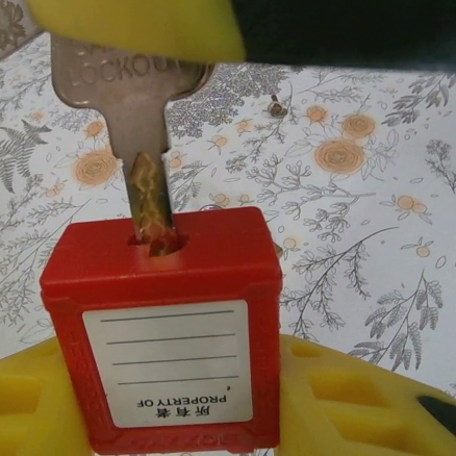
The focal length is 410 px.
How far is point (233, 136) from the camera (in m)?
0.380
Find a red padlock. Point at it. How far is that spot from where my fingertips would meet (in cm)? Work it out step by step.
Where the fingertips would meet: at (178, 355), depth ≈ 9.4 cm
Red padlock: at (168, 269), depth ≈ 6.3 cm
Ahead = object depth − fingertip depth = 6.3 − 9.4 = -3.1 cm
Right of the fingertips ≈ -0.2 cm
Down from the fingertips ≈ -2.5 cm
Total distance = √(ahead² + right² + down²) = √((-3.1)² + (-0.2)² + (-2.5)²) = 4.0 cm
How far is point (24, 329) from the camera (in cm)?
30.2
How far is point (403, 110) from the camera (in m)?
0.359
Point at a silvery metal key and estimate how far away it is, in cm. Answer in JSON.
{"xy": [133, 123], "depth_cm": 6.4}
